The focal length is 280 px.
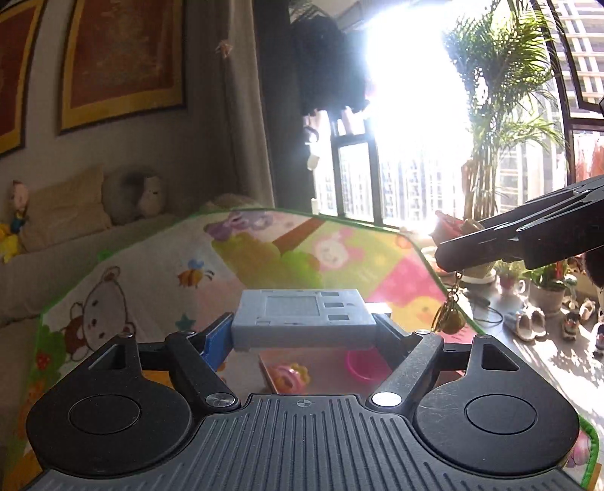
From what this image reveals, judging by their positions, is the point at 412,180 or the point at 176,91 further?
the point at 412,180

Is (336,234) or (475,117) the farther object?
(475,117)

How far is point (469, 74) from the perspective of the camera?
4.128ft

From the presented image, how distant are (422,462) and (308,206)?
128.8 centimetres

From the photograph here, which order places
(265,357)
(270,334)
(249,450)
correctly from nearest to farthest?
(249,450) → (270,334) → (265,357)

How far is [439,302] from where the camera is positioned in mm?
494

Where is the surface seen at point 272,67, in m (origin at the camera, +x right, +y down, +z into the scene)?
(-0.136, -0.819, 1.079)

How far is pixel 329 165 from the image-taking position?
3564 millimetres

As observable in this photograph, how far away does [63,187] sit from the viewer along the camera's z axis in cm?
93.1

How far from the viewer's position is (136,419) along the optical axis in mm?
47

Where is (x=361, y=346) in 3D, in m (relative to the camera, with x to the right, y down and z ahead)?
(0.029, 0.048, 0.132)

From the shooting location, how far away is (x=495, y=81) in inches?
46.88

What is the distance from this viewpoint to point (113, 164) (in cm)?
108.3

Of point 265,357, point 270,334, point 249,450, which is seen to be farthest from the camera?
point 265,357

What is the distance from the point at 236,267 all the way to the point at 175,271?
14.5 cm

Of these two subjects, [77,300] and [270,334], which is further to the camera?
[77,300]

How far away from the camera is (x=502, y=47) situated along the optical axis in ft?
3.340

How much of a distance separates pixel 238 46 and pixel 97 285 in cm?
88.1

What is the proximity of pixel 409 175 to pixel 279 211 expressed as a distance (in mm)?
2175

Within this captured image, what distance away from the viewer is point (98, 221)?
0.967 m

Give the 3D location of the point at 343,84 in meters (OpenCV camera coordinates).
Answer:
(0.282, -1.126, 1.684)

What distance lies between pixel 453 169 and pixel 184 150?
1.867 m

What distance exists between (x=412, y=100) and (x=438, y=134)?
1.226 feet
